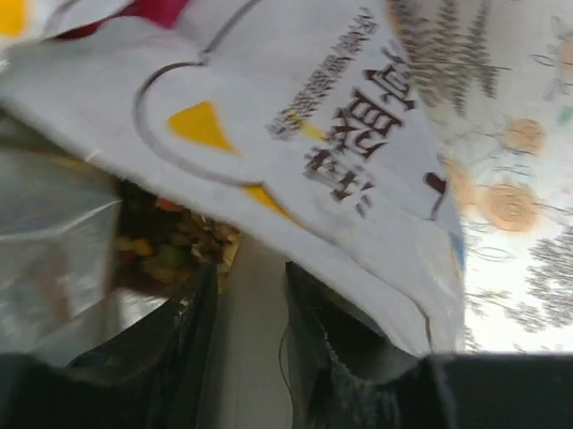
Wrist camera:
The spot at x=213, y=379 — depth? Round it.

12 cm

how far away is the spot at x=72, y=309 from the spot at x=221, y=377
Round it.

11 cm

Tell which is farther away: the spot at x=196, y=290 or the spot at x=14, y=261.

the spot at x=14, y=261

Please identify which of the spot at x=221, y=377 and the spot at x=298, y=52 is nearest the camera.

the spot at x=221, y=377

